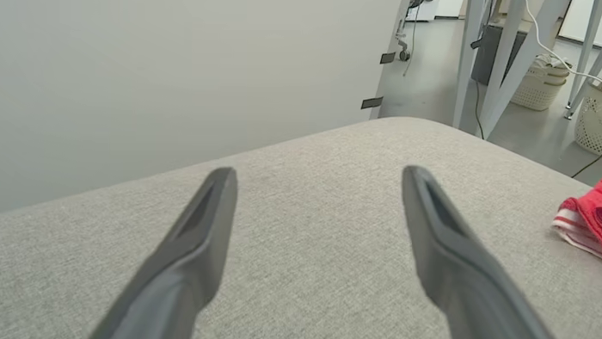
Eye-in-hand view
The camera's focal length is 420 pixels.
Given pixel <252, 40> and the plain wall at pixel <52, 11>, return the one farther from the camera. Answer: The farther one is pixel <252, 40>.
If you stretched a string from pixel <529, 217> straight to the plain wall at pixel <52, 11>, how long would it be in cm? Answer: About 50.7 cm.
Under 12 cm from the camera, pixel <148, 326>? Write 1 for yes and 0 for no. Answer: 1
Depth reading at pixel <600, 247> in cm? Answer: Somewhere near 35.8 cm.
Let me know the depth of pixel <75, 259>. Answer in cm. Answer: Somewhere near 24.2 cm.
If you measured from the camera, would pixel <183, 122> or pixel <529, 217> be closer? Answer: Pixel <529, 217> is closer.
Estimate how far from the lens pixel <389, 17> is. Answer in cm. Answer: Somewhere near 77.2 cm.
In the actual world, pixel <600, 247> is how far from pixel <75, 259> in cm? Answer: Looks like 40.5 cm.
